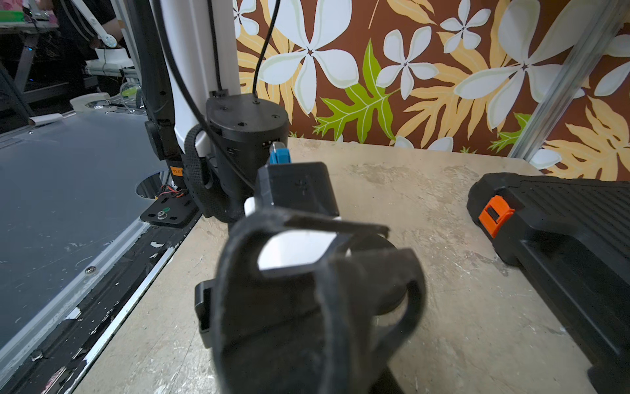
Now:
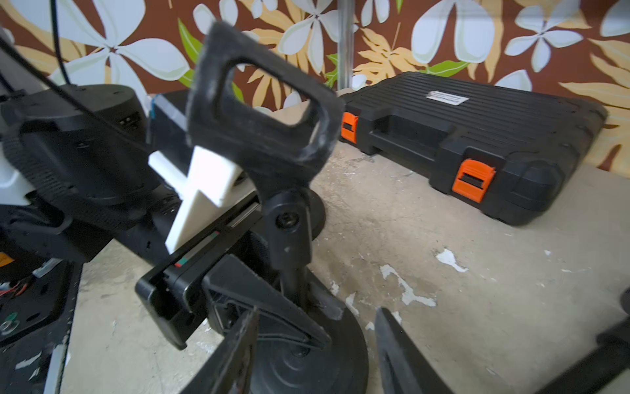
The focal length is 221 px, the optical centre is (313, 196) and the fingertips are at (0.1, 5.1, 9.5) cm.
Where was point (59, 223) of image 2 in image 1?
[205, 182]
